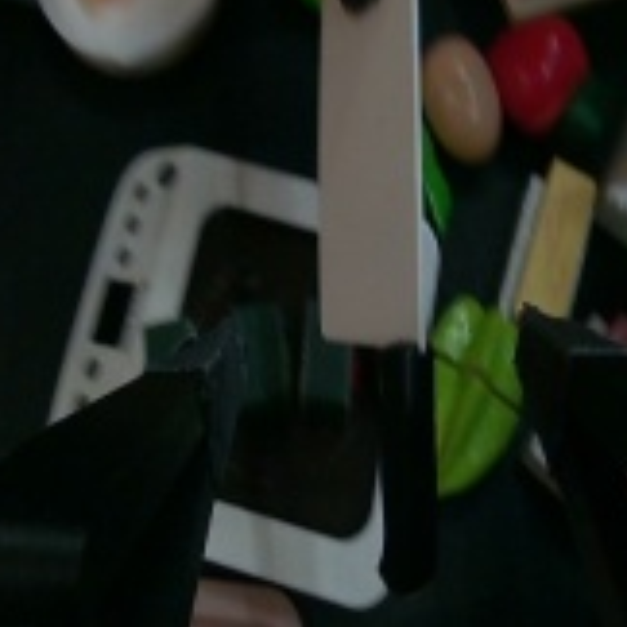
Query: Of the two, the spot at 56,311 and the spot at 338,377, which is closest to the camera?
Result: spot at 338,377
Query: If I'm looking through this camera, how far away is the spot at 516,543, in inches? Round it.
Result: 13
Query: I want to know how far the spot at 574,199 is from the camera. I need it in inches. Round it.
Result: 13
Query: Please give distance of the spot at 574,199 from the spot at 501,191. I need it in inches. Round it.
Result: 2
Query: How much distance separates the camera from the spot at 501,191, in inches? Round it.
Result: 14
